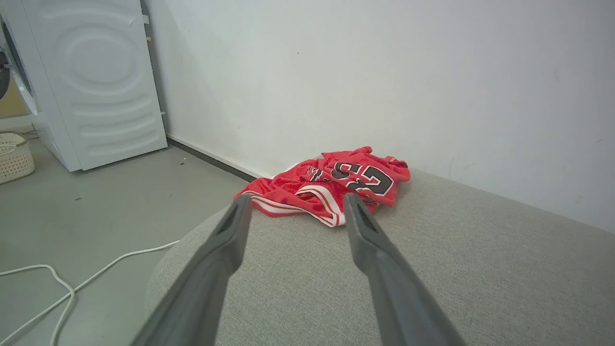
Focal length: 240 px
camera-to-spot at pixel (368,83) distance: 27.0 in
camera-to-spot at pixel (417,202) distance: 15.3 in
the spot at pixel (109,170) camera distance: 51.8 in
